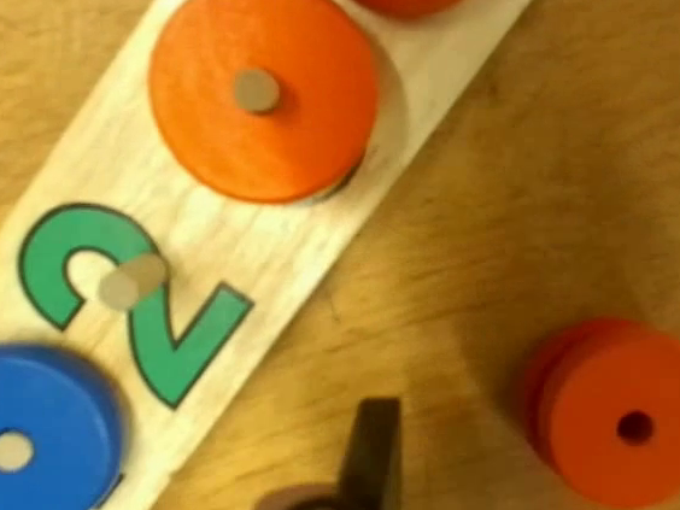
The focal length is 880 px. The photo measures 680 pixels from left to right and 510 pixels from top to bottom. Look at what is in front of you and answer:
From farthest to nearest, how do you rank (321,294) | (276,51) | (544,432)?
(321,294)
(544,432)
(276,51)

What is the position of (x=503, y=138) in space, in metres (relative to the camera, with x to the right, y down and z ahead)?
(0.033, -0.024, 0.180)

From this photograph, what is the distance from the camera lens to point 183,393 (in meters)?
0.18

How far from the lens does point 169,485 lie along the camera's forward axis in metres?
0.20

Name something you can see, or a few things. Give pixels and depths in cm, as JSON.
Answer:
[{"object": "blue token", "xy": [13, 438], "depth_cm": 17.3}, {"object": "wooden token holder", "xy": [298, 238], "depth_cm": 17.3}]

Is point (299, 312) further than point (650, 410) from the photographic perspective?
Yes

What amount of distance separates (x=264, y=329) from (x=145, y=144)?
0.04 m

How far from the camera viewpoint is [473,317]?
0.19m

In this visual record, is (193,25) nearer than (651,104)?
Yes

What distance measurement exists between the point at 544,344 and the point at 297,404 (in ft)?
0.18

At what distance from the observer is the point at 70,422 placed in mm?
172

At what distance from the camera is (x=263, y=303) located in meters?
0.18

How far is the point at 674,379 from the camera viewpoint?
0.16m

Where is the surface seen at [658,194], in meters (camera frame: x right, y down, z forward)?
(0.067, -0.013, 0.180)

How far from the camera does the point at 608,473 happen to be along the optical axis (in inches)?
6.52

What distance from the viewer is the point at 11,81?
0.608 ft

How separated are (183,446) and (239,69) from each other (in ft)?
0.26

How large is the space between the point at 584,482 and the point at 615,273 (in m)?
0.05
